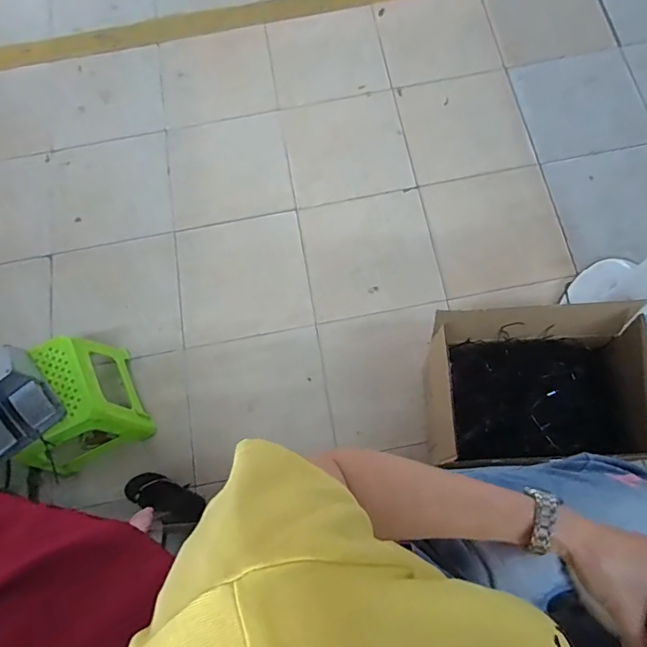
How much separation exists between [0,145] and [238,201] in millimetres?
850

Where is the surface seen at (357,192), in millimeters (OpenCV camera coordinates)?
(114, -420, 1567)

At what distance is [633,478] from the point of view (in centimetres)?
54.8

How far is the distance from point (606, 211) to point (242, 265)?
1151mm

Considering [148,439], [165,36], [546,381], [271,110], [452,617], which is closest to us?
[452,617]

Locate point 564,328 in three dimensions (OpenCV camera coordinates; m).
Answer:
(0.549, 0.013, 1.055)

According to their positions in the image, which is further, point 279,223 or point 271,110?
point 271,110

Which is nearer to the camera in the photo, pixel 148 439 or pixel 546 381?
pixel 546 381

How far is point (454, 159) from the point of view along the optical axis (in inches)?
62.45

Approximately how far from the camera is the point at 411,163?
1.60 m

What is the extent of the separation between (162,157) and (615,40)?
1.59 meters

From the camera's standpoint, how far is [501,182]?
151.8cm

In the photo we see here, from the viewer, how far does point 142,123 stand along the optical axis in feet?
5.66

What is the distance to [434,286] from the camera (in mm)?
1433

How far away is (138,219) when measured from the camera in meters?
1.62

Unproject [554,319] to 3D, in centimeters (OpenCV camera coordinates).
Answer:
(52.3, -0.8, 105.1)

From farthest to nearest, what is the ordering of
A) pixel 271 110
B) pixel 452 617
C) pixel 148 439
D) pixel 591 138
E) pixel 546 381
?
pixel 271 110
pixel 591 138
pixel 148 439
pixel 546 381
pixel 452 617

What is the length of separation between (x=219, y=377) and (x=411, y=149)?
969mm

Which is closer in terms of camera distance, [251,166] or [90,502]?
[90,502]

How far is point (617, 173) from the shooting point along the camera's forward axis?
1.50m

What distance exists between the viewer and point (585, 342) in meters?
1.08

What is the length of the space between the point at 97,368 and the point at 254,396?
1.360ft

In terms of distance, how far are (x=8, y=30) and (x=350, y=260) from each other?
5.081 feet
